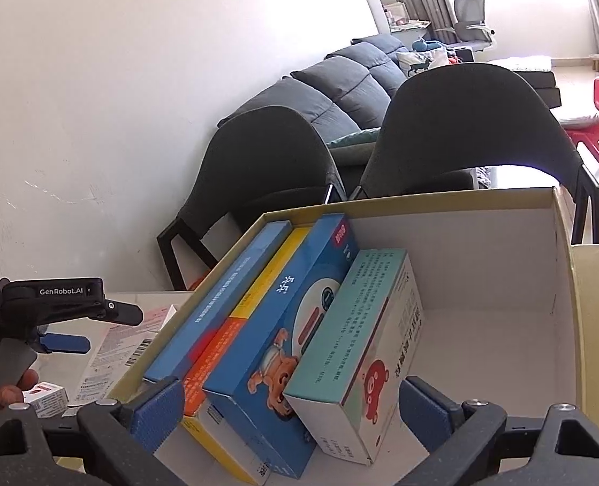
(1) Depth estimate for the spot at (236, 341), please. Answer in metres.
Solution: 0.230
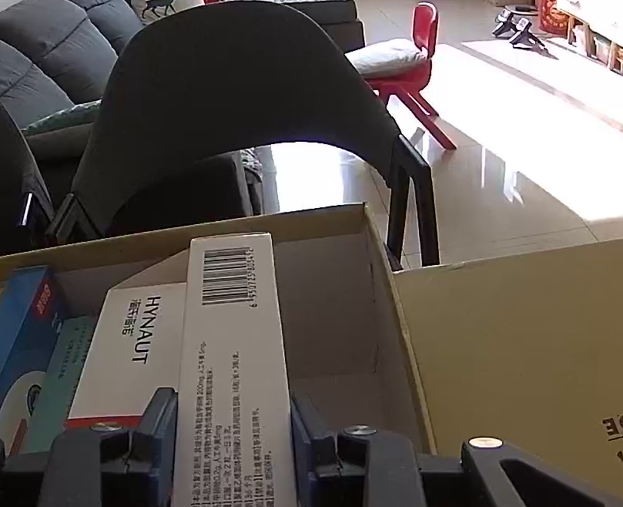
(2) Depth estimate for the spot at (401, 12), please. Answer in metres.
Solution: 3.752
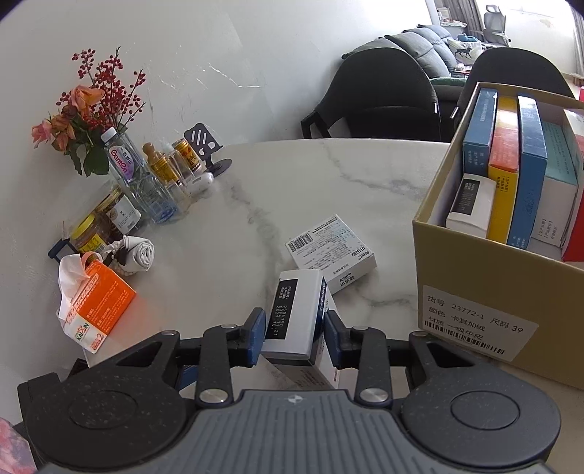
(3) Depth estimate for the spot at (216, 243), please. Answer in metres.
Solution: 0.422
